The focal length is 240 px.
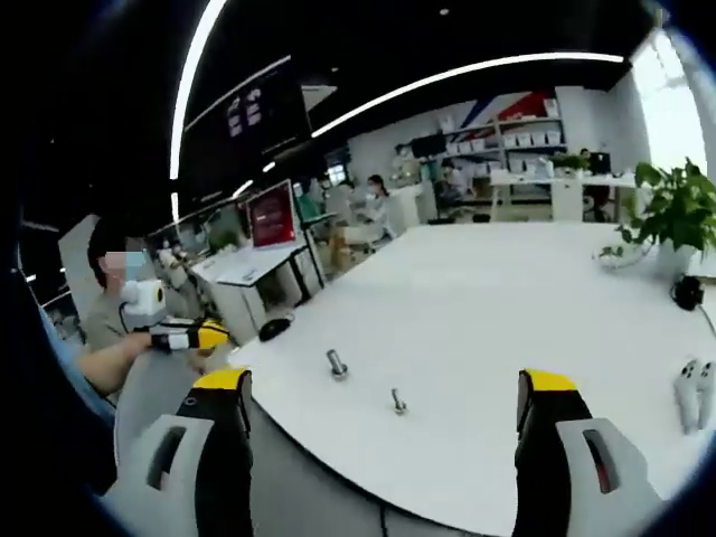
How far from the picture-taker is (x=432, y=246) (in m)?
1.029

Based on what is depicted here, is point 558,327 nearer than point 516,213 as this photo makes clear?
Yes

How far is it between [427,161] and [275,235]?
3.878m

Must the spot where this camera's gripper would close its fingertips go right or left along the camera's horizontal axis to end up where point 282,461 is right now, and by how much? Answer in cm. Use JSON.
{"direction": "left", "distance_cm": 15.6}

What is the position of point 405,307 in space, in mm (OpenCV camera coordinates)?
(86, 105, 637)

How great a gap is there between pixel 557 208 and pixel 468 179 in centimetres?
239.7

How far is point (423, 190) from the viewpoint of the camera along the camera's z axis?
411.2 cm

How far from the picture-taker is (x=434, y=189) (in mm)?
4130

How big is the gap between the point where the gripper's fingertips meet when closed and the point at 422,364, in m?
0.335

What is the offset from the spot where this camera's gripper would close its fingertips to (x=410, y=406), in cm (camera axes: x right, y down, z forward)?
(4.8, 17.3, 21.3)

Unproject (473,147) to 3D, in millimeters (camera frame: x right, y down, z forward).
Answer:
(2330, -2844, 4665)

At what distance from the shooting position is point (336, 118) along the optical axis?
421.8cm

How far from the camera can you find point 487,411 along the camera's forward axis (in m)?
0.285

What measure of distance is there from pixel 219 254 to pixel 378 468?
3.655 m

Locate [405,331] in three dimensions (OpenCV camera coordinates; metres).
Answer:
(0.073, 0.147, 0.536)

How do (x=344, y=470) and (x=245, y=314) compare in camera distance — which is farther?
(x=245, y=314)

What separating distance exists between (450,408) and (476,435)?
68 millimetres

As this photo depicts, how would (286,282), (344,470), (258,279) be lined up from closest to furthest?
(344,470) → (258,279) → (286,282)

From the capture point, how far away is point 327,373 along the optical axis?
0.467 m

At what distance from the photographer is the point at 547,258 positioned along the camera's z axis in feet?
2.077

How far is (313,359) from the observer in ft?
1.701

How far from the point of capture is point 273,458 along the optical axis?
254 mm

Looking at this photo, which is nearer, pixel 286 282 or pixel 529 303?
pixel 529 303

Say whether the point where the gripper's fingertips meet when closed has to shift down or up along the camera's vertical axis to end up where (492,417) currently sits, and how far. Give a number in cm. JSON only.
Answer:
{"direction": "down", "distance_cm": 16.8}

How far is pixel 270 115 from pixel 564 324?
102.2 cm

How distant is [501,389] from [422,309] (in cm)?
31.9

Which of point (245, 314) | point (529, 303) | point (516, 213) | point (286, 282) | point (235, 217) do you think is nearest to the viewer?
point (529, 303)
